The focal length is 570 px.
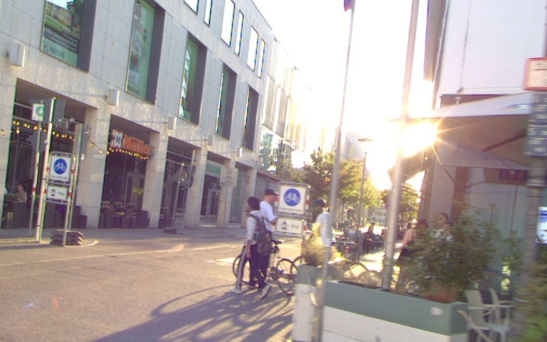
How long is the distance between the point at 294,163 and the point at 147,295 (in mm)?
62631

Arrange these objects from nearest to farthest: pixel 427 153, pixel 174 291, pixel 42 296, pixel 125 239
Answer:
pixel 42 296, pixel 174 291, pixel 427 153, pixel 125 239

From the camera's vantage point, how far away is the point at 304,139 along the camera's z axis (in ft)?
248

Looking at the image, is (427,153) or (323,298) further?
(427,153)

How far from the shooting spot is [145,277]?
34.3ft

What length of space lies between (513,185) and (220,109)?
24.7m

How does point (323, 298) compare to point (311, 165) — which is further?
point (311, 165)

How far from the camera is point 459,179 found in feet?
39.6

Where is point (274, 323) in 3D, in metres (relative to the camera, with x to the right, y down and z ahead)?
(0.01, 2.05, 7.88)

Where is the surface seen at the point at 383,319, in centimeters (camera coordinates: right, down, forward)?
(83, 108, 430)

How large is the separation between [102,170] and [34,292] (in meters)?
13.7

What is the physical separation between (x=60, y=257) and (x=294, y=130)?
182ft

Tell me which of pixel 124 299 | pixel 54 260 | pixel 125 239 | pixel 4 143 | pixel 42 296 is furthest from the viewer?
pixel 125 239

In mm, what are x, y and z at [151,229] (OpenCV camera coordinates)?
(-5543, 2538, 25486)

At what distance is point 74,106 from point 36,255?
1014 cm

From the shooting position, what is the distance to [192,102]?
1194 inches

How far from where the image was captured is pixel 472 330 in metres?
4.02

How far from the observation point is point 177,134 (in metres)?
27.5

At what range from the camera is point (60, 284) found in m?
8.52

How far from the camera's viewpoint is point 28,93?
18894 mm

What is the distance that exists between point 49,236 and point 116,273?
6.35 meters

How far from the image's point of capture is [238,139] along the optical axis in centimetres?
3707
